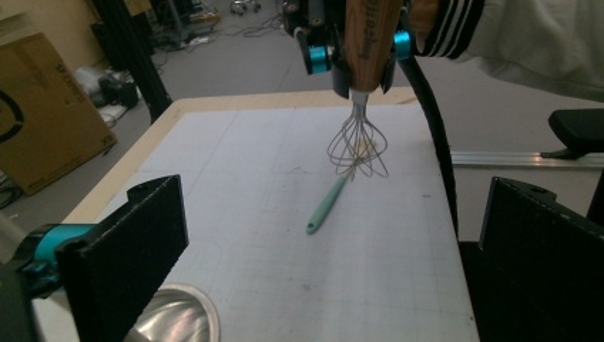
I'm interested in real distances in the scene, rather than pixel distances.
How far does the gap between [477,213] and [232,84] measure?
1766mm

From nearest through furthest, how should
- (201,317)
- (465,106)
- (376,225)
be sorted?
(201,317) < (376,225) < (465,106)

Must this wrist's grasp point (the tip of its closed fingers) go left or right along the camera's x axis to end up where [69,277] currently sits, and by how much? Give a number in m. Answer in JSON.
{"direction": "left", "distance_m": 0.053}

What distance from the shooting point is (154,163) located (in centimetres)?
55.5

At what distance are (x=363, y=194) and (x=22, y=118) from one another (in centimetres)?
179.1

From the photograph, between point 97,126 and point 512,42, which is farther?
point 97,126

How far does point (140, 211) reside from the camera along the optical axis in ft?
0.243

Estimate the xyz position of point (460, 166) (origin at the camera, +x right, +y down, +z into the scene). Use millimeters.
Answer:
(660, -20, 1283)

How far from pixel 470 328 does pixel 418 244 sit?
0.318ft

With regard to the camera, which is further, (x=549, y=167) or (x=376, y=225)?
(x=549, y=167)

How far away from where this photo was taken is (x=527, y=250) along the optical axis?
76 millimetres

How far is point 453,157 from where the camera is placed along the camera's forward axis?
131.2 centimetres

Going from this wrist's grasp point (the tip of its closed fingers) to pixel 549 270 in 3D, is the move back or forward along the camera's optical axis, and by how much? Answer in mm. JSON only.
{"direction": "back", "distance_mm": 44}

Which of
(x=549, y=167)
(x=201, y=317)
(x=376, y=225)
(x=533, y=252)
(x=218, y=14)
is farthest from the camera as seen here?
(x=218, y=14)

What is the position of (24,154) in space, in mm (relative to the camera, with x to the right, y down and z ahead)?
(-1374, -80, 1520)

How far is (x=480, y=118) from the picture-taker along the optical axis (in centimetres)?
148.8

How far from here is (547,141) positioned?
1.299 metres

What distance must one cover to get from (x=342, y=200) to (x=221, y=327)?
0.695ft

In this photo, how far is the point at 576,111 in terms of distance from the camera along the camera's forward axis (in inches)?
17.78

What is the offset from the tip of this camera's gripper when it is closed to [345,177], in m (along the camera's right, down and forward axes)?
(0.053, 0.002, 0.338)

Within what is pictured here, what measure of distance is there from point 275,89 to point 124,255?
209.0 cm

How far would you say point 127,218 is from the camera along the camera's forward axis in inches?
2.72

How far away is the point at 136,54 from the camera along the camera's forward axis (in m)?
1.269

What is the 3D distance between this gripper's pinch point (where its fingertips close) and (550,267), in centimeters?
6.6

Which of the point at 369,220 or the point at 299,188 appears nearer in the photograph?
the point at 369,220

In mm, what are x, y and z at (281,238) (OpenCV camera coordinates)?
(-26, 86, 390)

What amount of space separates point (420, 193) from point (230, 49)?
2.759 metres
